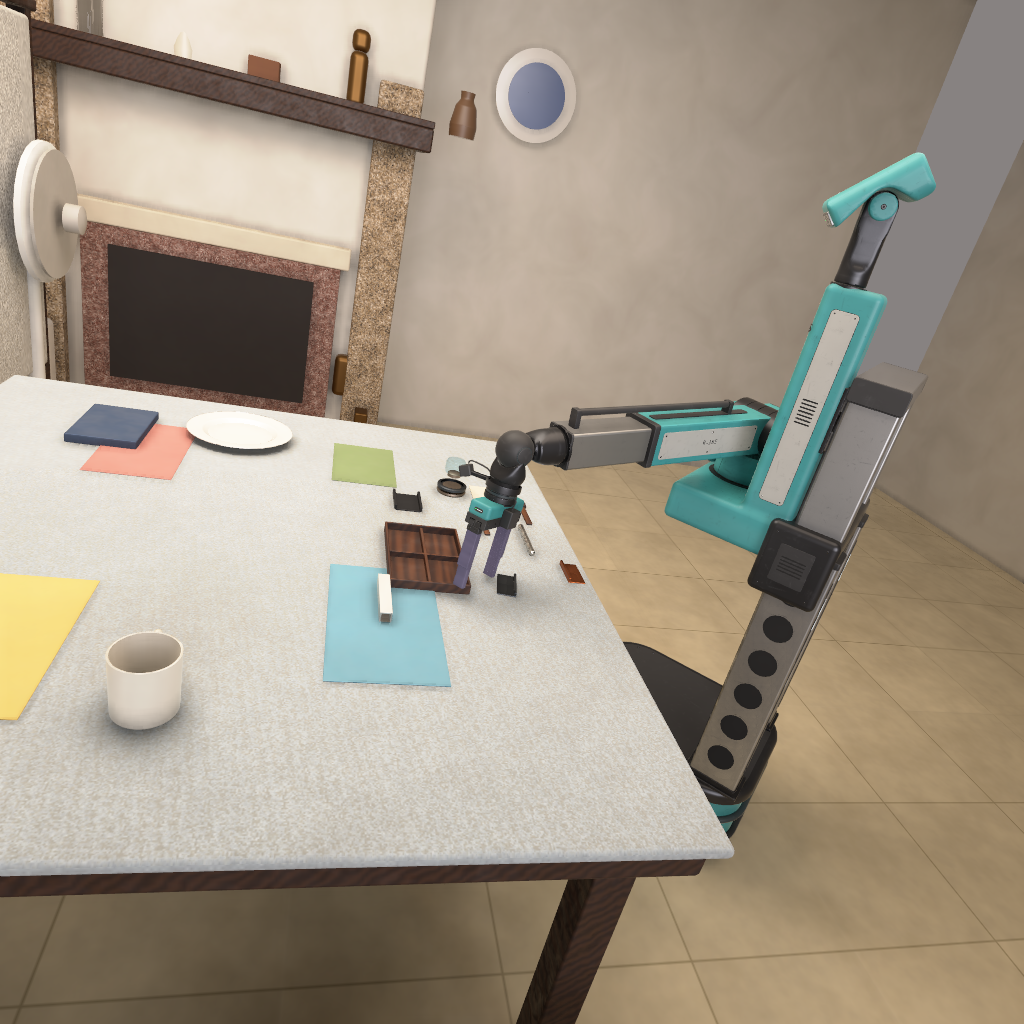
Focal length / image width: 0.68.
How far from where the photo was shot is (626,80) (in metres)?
3.866

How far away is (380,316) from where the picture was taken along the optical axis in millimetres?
3633

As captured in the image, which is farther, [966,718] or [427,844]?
[966,718]

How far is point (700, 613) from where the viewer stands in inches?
122.87

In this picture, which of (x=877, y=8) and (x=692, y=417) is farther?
(x=877, y=8)

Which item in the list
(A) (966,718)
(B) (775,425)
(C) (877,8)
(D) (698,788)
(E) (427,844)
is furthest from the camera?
(C) (877,8)

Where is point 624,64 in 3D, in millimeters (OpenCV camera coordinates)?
(609, -2421, 3830)

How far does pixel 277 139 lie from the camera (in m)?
3.251

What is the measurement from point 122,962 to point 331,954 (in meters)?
0.394

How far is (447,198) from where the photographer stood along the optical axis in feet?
12.988

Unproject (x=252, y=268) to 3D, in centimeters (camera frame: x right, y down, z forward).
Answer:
(-124.7, -117.0, 340.0)

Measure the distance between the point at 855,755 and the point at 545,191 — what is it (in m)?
3.266

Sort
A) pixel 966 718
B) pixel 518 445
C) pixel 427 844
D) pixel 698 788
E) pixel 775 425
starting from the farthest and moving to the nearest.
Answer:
pixel 966 718 → pixel 775 425 → pixel 518 445 → pixel 698 788 → pixel 427 844

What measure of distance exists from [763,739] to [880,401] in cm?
104.8

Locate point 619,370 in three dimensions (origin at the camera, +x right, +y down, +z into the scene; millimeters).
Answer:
(701, -923, 4616)

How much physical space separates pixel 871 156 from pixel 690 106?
4.038 ft

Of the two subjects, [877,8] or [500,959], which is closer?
[500,959]

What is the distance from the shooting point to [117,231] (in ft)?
10.577

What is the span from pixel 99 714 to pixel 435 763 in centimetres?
44.7

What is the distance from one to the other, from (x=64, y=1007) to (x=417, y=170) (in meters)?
3.796

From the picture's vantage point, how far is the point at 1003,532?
14.786ft

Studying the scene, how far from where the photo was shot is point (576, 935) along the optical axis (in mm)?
1098

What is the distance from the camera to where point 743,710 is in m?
1.672
